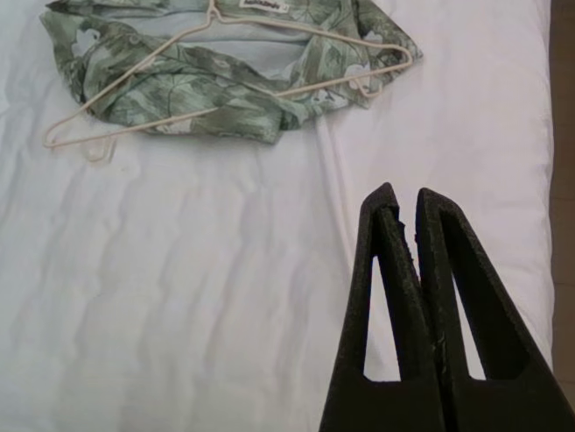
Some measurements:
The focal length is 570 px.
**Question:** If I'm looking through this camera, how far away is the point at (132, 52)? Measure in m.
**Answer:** 0.649

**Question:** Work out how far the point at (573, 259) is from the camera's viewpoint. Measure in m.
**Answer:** 1.112

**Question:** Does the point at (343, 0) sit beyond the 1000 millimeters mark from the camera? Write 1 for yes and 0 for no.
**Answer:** 0

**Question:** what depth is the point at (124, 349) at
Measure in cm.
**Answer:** 53.9

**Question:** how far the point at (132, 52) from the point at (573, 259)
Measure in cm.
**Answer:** 93.7

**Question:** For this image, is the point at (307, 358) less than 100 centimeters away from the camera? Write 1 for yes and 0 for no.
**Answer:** 1

